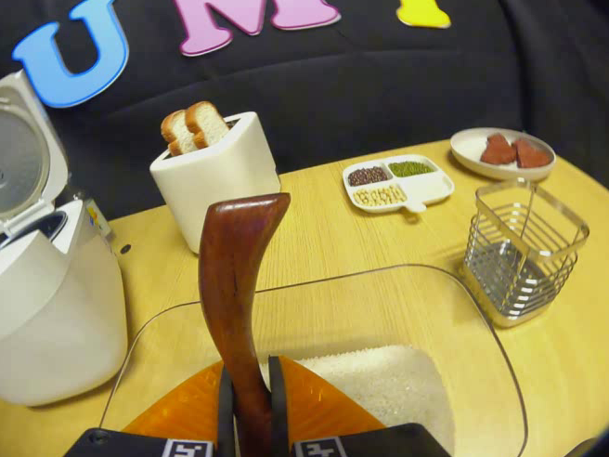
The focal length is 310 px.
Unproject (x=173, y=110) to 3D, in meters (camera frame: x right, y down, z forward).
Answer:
(-0.281, -0.301, 0.563)

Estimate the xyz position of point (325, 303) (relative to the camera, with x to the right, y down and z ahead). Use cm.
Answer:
(2.3, 8.5, 29.0)

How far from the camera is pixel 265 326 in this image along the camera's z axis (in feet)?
0.910

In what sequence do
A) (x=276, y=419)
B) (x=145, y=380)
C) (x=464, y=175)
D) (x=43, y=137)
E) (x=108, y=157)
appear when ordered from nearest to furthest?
(x=276, y=419) → (x=145, y=380) → (x=43, y=137) → (x=464, y=175) → (x=108, y=157)

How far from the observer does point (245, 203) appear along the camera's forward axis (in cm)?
8.4

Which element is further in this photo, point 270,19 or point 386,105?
point 386,105

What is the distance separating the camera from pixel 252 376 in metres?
0.102

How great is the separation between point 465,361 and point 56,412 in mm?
429

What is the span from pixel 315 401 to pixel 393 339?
161 mm

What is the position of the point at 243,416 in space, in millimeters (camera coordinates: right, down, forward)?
(-21, 88, 97)

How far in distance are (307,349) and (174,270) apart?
9.51 inches

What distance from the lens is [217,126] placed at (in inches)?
13.92

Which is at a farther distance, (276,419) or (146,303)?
(146,303)

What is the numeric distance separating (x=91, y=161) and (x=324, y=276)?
667 millimetres

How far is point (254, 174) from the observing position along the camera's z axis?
0.357 meters

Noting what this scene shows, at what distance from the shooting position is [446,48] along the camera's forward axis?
533 mm

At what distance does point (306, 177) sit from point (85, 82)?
0.578 metres

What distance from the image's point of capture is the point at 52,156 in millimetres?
306

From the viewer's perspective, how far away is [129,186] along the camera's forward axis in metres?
0.649

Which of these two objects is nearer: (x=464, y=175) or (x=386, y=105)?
(x=464, y=175)

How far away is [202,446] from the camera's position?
5.8 centimetres

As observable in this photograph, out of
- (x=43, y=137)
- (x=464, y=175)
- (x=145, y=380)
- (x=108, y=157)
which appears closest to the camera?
(x=145, y=380)

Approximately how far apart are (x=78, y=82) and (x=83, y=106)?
7.5 centimetres
